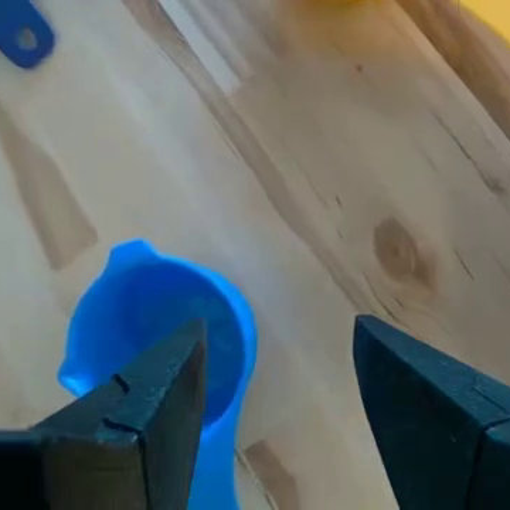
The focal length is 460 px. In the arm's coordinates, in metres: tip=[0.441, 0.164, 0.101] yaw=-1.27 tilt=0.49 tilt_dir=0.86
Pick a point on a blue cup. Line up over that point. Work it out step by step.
Blue cup: at (153, 291)
Where the gripper would land: (329, 308)
Gap right in the picture ≈ -0.070 m
Gap up in the picture ≈ 0.008 m
Picture right, in the arm's axes = (cos(yaw), sin(yaw)) = (cos(-1.27), sin(-1.27)) = (0.296, -0.955)
Picture up, in the arm's axes = (-sin(yaw), cos(yaw)) = (0.955, 0.296)
Move = gap right * picture right + gap up * picture up = -0.070 * (0.296, -0.955) + 0.008 * (0.955, 0.296) = (-0.013, 0.069) m
New position = tip + move = (0.441, 0.164) + (-0.013, 0.069) = (0.428, 0.233) m
Length of the move = sqrt((-0.013)^2 + 0.069^2) = 0.070 m
Lined up before the move (within 0.02 m)? 0.070 >= 0.02, so no
